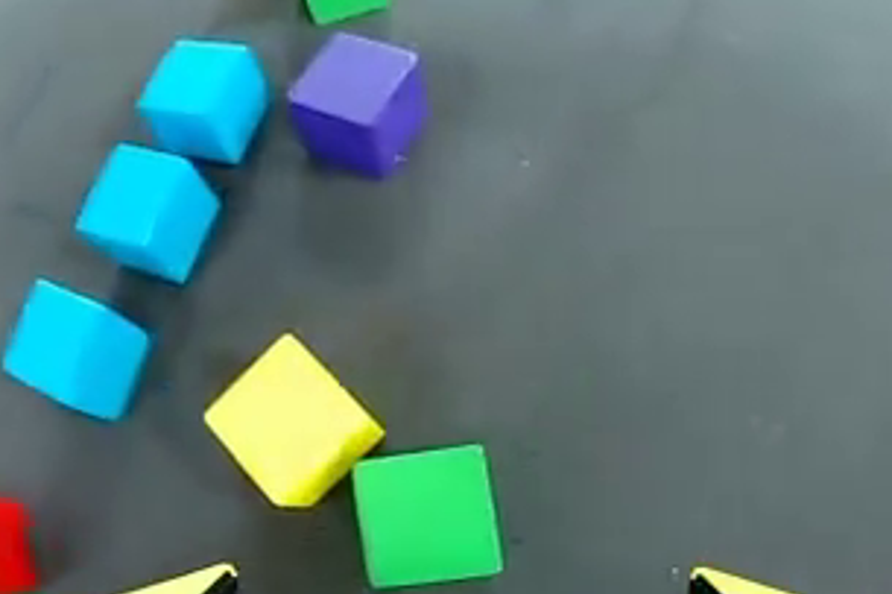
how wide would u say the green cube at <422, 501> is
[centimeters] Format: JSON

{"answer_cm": 3.0}

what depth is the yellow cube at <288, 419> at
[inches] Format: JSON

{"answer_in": 5.6}

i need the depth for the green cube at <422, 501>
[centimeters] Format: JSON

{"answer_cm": 13.7}

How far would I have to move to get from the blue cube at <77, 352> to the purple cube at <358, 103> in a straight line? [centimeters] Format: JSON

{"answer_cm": 10.7}

